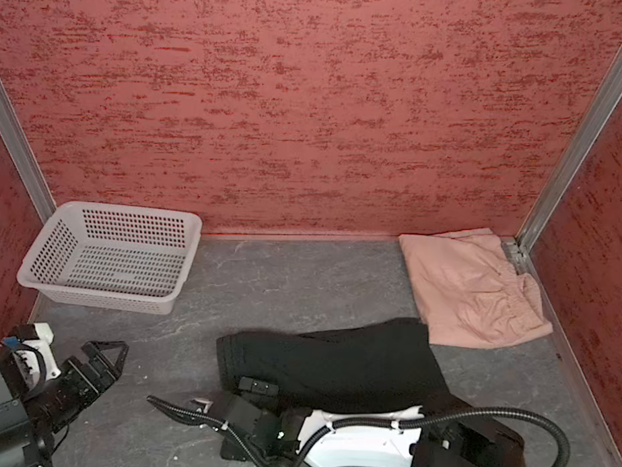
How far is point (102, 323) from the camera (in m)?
1.072
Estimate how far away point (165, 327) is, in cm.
106.4
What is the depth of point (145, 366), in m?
1.007
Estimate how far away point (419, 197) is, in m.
1.170
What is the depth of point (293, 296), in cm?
111.4
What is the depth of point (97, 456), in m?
0.882
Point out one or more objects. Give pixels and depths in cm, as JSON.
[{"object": "white plastic basket", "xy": [130, 257], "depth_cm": 118.8}, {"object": "pink shorts", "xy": [468, 293], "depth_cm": 110.2}]
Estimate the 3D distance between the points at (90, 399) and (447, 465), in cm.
45.4
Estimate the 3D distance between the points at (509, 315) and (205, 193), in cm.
73.6
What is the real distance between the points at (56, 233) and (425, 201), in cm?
87.6
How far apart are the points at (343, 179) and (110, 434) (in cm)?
73.6
